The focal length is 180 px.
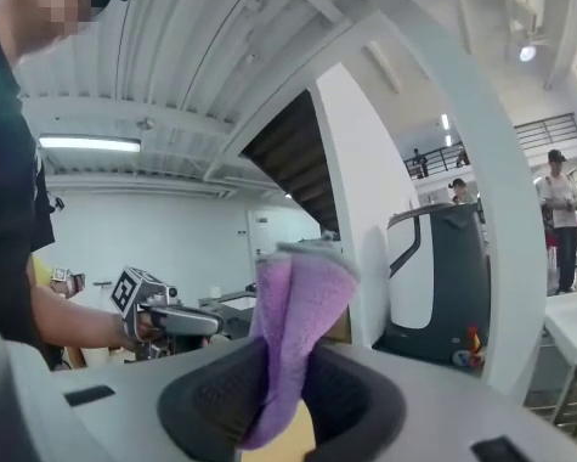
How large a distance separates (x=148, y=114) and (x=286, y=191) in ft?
7.07

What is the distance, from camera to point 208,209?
3426mm

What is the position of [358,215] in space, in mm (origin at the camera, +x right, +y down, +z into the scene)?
(507, -114, 1288)

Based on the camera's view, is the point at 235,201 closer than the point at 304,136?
No

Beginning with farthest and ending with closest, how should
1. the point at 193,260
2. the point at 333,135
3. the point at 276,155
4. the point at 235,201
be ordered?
the point at 235,201 → the point at 193,260 → the point at 276,155 → the point at 333,135

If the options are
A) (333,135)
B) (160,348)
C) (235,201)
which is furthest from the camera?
(235,201)

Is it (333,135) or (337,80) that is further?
(337,80)

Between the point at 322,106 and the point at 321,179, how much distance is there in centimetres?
129.8

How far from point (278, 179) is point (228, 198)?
1420 mm

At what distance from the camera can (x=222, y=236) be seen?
11.515 feet

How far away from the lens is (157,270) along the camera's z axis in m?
2.62

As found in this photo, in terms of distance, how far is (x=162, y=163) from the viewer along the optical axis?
8.427ft

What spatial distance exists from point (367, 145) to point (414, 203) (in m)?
1.99

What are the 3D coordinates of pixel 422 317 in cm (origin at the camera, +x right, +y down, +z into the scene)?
(86.6, 53.9, 96.1)

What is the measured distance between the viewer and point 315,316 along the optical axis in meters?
0.09

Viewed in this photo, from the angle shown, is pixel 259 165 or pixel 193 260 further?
pixel 193 260

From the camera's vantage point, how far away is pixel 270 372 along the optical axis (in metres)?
0.09

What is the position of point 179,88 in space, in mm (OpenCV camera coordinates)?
(-1053, -1441, 1416)

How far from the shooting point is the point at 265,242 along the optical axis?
4.12m

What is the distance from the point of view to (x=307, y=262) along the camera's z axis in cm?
9.6

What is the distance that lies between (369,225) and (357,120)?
1.22 meters

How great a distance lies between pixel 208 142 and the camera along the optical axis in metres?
2.37

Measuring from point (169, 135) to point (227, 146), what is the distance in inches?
31.76
